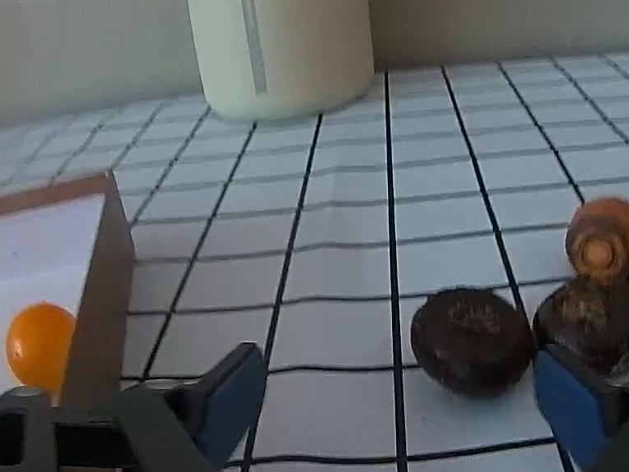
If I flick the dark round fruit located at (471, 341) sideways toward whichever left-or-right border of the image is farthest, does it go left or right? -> Left
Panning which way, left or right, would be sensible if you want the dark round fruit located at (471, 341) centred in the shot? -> Right
